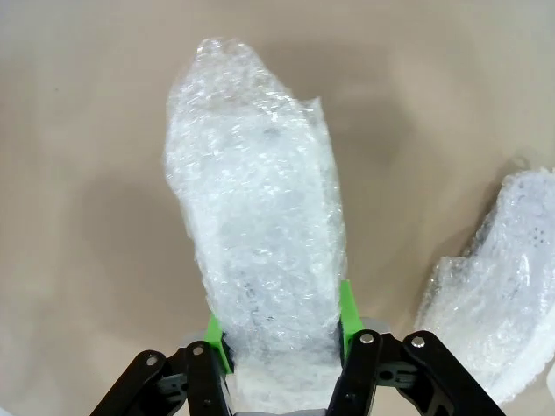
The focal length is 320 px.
the spot at pixel x=31, y=38 camera depth (centimeters) = 15
the spot at pixel x=48, y=64 depth estimate (centimeters) = 16
closer to viewer the spot at pixel x=504, y=172 vs the spot at pixel x=56, y=369 = spot at pixel x=504, y=172
depth of the spot at pixel x=502, y=147 (centimeters) = 17
lens-to-spot at pixel x=238, y=26 distance (centimeters) = 15
the spot at pixel x=368, y=288 distance from viewpoint (centimeters) = 20
